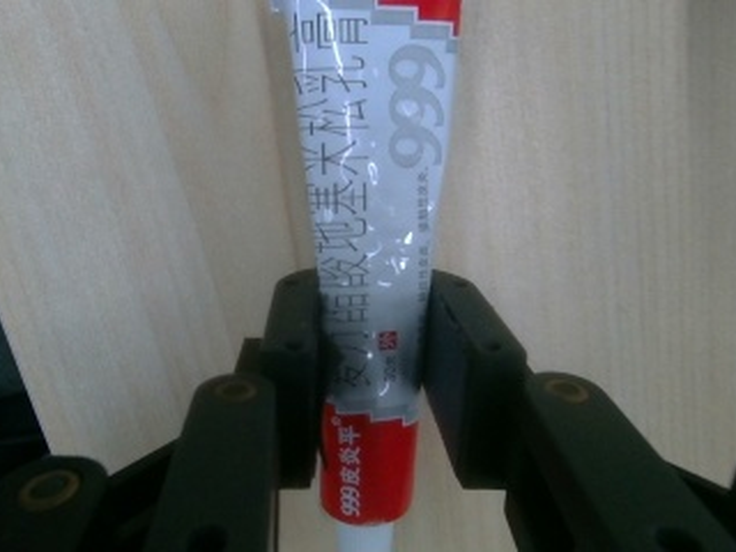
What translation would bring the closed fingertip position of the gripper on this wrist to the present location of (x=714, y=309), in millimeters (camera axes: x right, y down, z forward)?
(79, -1, 7)

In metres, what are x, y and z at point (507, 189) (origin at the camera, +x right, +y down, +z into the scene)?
(0.029, -0.018, 0.107)

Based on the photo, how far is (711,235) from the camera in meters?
0.114

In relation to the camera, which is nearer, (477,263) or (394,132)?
(394,132)

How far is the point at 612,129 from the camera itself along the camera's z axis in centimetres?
10.6

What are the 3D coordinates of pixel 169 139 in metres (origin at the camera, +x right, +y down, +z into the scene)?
(-0.040, -0.028, 0.098)

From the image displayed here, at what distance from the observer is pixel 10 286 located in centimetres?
10.3

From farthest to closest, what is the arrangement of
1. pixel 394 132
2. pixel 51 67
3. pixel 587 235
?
1. pixel 587 235
2. pixel 51 67
3. pixel 394 132

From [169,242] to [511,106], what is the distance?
0.249ft

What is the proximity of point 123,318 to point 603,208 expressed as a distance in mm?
107

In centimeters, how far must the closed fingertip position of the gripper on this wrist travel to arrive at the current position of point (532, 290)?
3.8

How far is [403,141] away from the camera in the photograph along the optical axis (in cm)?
7.0

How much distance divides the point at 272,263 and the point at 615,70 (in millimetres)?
79

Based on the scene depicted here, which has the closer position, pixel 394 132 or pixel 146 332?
pixel 394 132

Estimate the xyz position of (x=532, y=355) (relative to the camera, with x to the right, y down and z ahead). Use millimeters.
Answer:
(37, 18, 119)

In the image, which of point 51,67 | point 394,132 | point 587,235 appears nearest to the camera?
point 394,132

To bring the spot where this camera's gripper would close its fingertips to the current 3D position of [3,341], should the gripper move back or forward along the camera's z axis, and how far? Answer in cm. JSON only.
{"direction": "forward", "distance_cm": 10.4}

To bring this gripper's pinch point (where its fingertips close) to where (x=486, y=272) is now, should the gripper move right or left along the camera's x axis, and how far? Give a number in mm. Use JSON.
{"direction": "right", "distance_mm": 27}

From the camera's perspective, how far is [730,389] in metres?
0.126

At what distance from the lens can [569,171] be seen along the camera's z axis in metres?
0.108

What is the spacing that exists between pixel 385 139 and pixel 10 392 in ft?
0.869

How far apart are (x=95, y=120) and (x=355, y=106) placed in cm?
6.0

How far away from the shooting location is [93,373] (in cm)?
11.0

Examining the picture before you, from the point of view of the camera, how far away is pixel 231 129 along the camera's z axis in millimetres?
98

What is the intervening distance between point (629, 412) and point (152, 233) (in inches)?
4.66

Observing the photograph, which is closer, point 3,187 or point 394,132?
point 394,132

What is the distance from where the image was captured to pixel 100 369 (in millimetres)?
110
